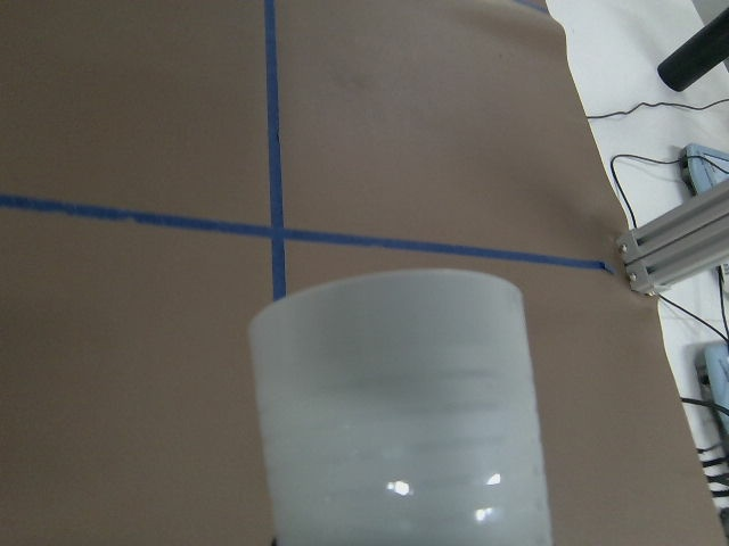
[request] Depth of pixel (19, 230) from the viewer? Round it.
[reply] 0.33 m
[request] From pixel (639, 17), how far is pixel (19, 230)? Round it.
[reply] 1.20 m
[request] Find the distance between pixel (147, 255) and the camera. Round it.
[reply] 0.35 m
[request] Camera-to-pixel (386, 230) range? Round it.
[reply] 0.45 m
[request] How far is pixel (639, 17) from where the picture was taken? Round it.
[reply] 1.08 m
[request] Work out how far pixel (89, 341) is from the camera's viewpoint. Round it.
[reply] 0.32 m
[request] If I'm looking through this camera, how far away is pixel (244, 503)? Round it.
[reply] 0.32 m
